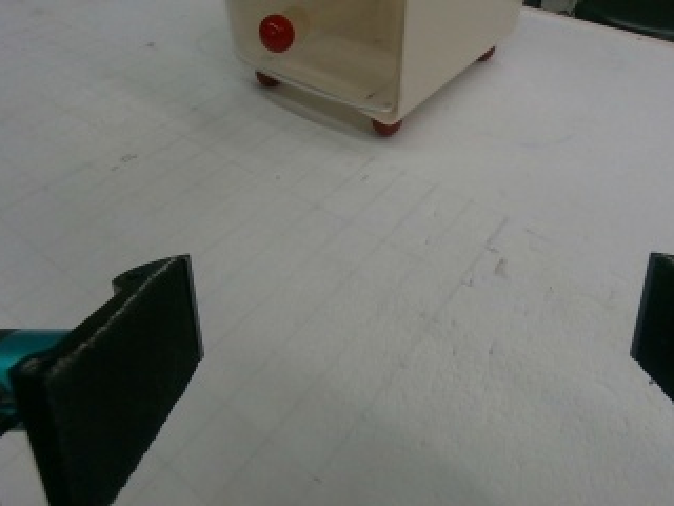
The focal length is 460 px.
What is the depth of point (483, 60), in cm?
32.7
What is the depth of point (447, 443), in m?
0.144
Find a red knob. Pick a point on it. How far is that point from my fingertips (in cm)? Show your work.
Where the fingertips would meet: pixel (402, 279), depth ≈ 11.2 cm
Red knob: pixel (274, 30), depth ≈ 22.0 cm
Forward = object depth - fingertip depth = 22.0 - 11.2 = 10.8 cm
Right of the fingertips ≈ -5.3 cm
Down from the fingertips ≈ -11.3 cm
Straight-line distance = sqrt(forward^2 + right^2 + down^2) = sqrt(10.8^2 + (-5.3)^2 + (-11.3)^2) = 16.5 cm
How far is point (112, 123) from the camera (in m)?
0.265
